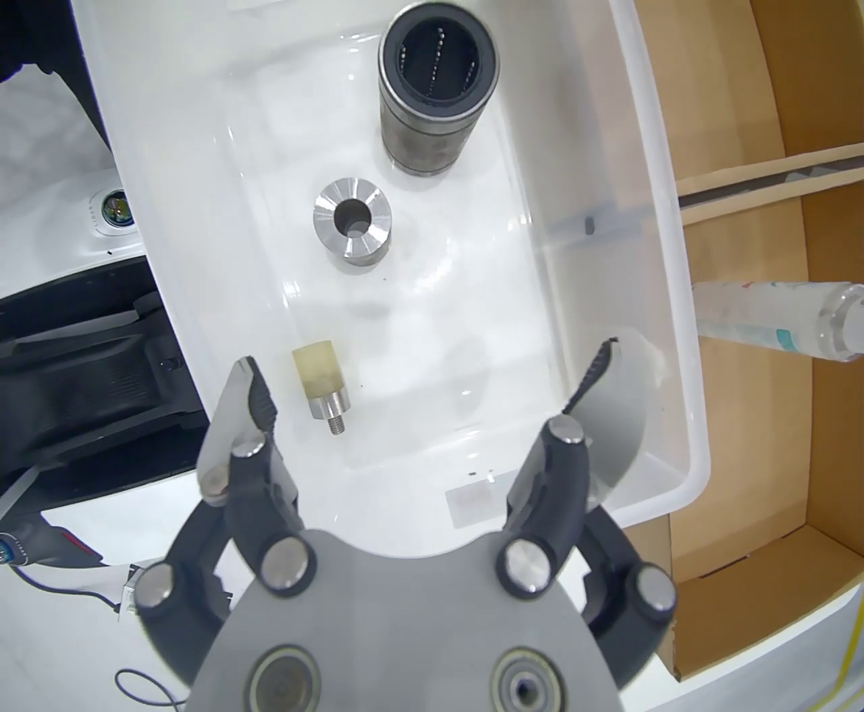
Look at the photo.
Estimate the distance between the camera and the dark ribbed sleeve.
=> The depth is 164 millimeters.
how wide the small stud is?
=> 26 millimeters
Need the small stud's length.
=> It comes to about 64 millimeters.
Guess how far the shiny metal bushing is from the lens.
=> The depth is 169 millimeters.
